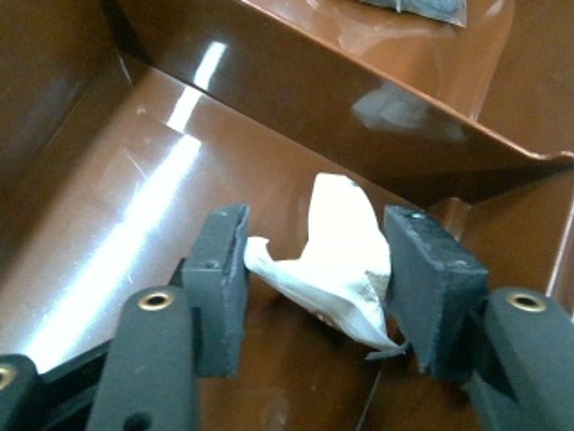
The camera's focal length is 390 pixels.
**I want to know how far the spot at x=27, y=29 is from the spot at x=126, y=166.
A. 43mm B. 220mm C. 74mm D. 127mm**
A

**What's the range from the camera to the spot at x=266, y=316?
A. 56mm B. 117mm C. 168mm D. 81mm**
B

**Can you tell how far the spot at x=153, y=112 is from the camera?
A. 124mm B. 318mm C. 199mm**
A

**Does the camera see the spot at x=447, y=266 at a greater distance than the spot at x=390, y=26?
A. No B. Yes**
A

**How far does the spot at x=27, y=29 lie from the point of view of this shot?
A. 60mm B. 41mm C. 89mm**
C

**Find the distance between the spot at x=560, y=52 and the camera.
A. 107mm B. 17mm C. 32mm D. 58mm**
A

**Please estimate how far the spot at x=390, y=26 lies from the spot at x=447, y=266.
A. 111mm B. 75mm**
A

